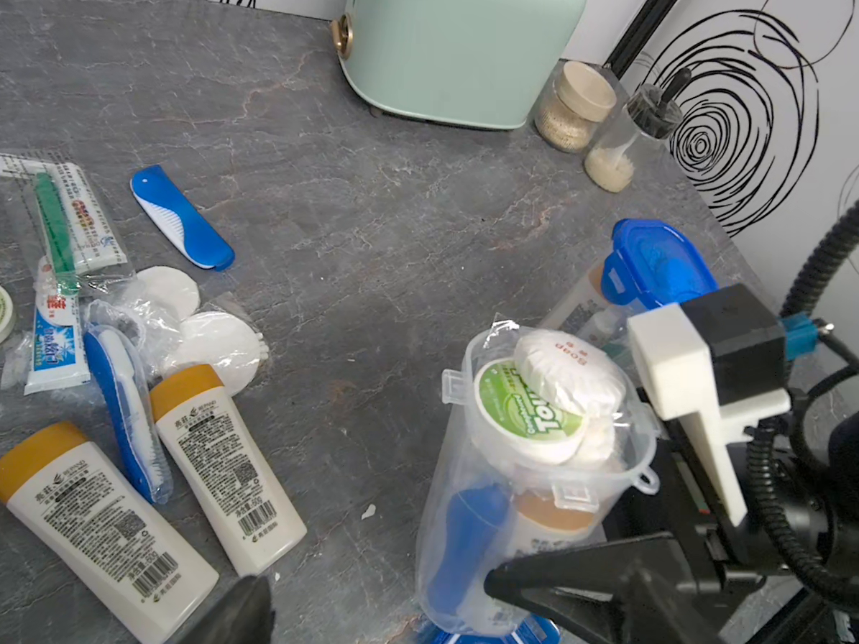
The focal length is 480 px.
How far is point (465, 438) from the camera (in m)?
0.186
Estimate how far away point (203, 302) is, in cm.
34.2
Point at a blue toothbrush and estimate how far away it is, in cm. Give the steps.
Pixel: (188, 231)
Endpoints: (137, 172), (222, 269)
Span in the image = √((222 − 137)² + (269 − 172)²) = 129 px
Real span ≈ 9.9 cm
Distance = focal length × real span ÷ span in the image = 480 × 9.9 ÷ 129 = 36.8 cm
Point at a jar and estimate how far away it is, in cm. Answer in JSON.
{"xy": [576, 102], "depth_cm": 58.6}
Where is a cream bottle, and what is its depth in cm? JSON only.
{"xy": [59, 485], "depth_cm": 24.2}
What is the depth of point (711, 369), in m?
0.169
